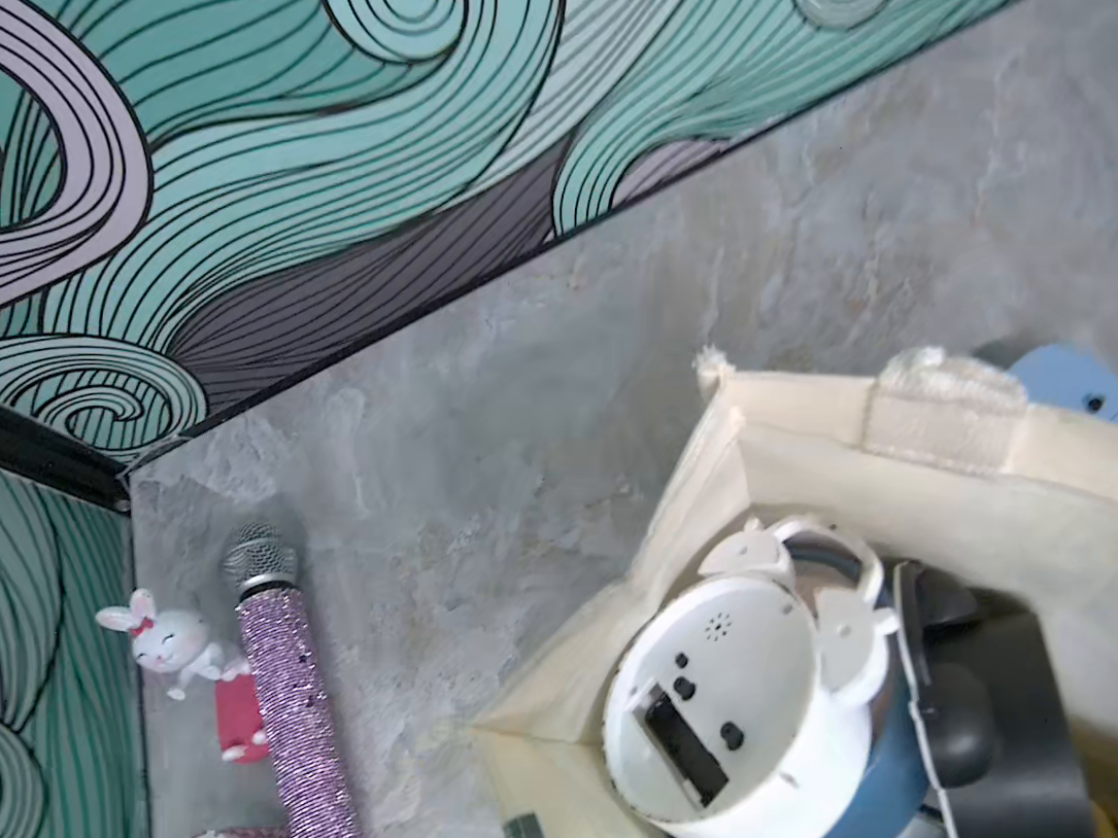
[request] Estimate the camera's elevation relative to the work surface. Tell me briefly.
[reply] The camera is at 0.428 m.
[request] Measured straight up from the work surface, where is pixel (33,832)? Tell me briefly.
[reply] Its height is 0.054 m.
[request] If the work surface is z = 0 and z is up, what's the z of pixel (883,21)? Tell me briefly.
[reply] Its height is 0.018 m.
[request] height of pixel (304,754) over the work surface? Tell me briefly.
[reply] Its height is 0.032 m.
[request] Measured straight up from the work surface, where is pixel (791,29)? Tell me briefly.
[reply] It's 0.046 m up.
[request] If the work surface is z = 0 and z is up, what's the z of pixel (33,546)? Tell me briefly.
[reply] Its height is 0.066 m.
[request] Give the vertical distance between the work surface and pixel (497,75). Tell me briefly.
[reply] Its height is 0.120 m.
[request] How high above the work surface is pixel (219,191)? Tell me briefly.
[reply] Its height is 0.146 m.
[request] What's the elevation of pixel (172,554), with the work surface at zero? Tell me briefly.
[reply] Its height is 0.000 m.
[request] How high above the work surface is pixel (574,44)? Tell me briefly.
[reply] It's 0.112 m up.
